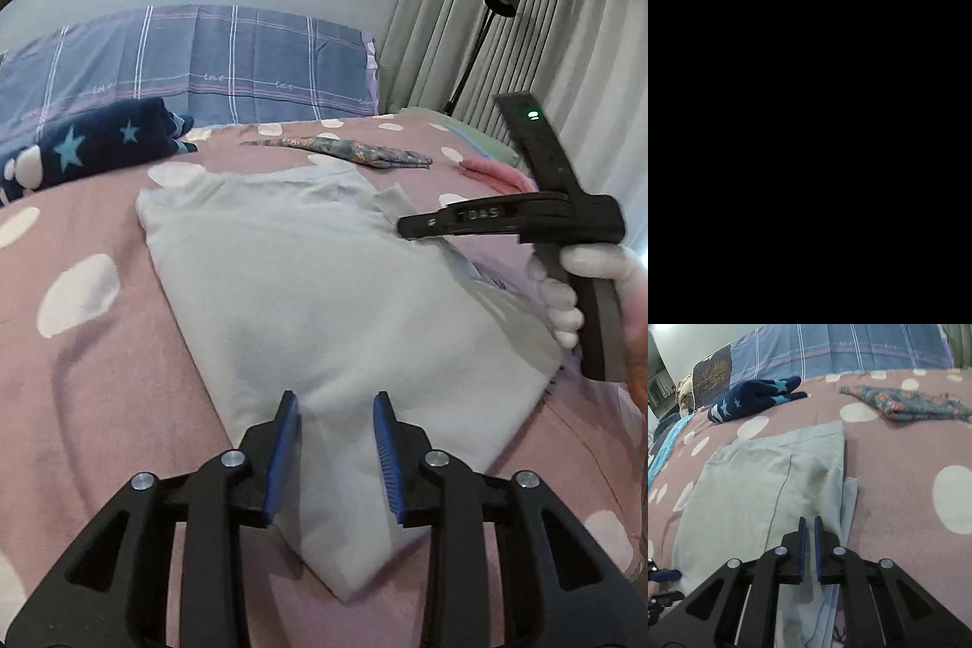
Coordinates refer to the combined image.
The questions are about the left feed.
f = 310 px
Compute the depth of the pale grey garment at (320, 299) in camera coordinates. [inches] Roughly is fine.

It's roughly 7in from the lens.

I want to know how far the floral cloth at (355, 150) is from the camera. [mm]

367mm.

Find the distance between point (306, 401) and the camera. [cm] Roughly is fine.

I'd say 12cm.

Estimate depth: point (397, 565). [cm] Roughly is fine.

About 9cm from the camera.

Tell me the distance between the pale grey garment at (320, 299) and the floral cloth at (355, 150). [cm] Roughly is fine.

About 30cm.

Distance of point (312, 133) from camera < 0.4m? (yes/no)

no

